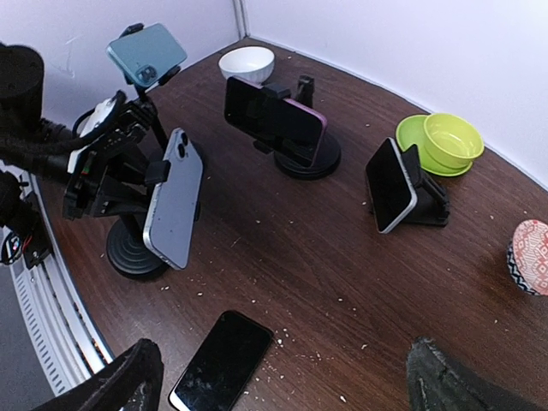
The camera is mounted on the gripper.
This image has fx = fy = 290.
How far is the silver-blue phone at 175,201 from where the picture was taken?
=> 11.1 in
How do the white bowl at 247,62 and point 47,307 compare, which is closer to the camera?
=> point 47,307
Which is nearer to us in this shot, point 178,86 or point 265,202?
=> point 265,202
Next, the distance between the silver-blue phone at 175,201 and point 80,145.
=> 4.4 in
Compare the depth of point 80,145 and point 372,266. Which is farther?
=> point 372,266
